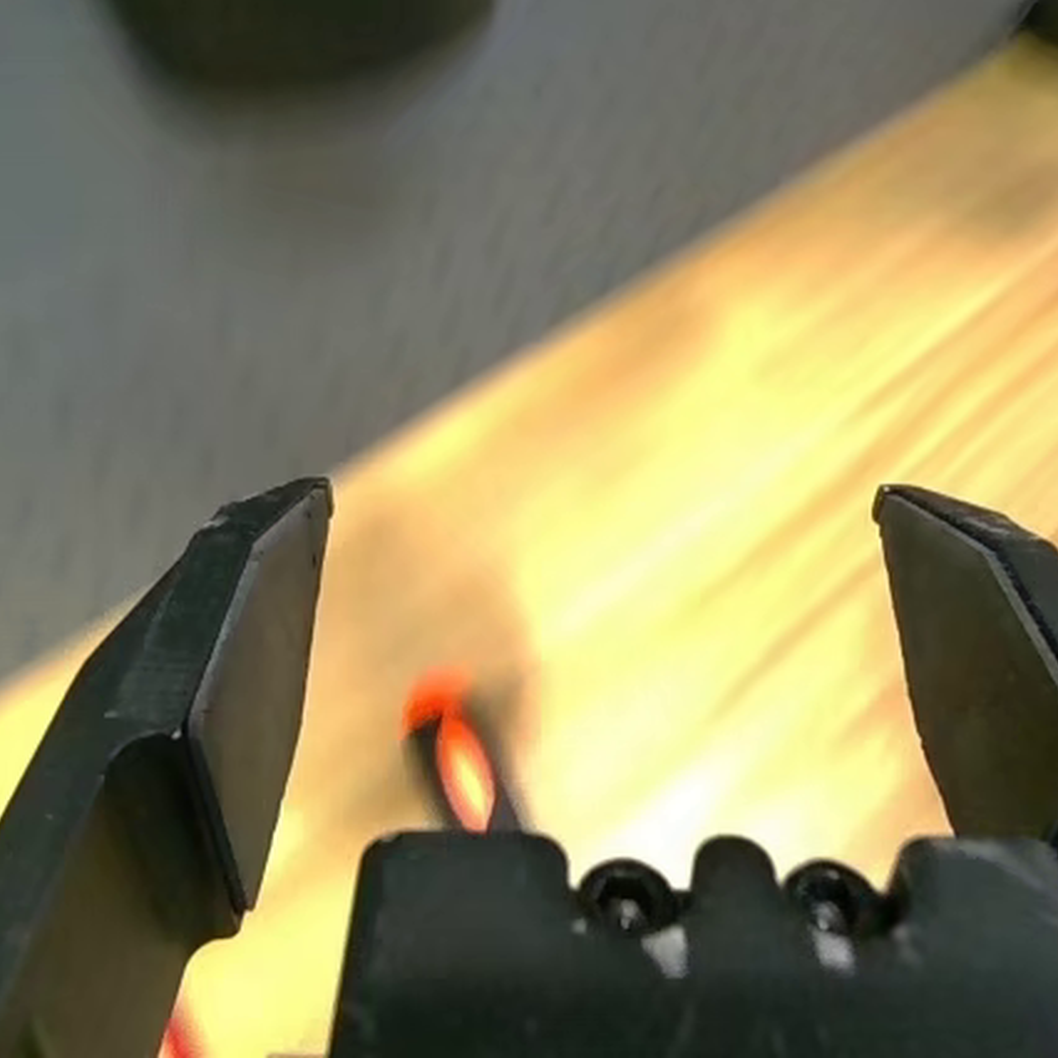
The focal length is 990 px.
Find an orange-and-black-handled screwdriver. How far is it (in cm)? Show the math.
Position in the image: (450, 741)
Opposite edges: (416, 771), (496, 743)
Span in the image = √((496 − 416)² + (771 − 743)²) = 85 px
True span ≈ 2.3 cm
Distance from the camera = focal length × true span / span in the image = 990 × 2.3 / 85 = 26.8 cm
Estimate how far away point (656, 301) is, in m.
0.388
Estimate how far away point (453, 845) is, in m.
0.063
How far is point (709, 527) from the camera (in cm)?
32.5
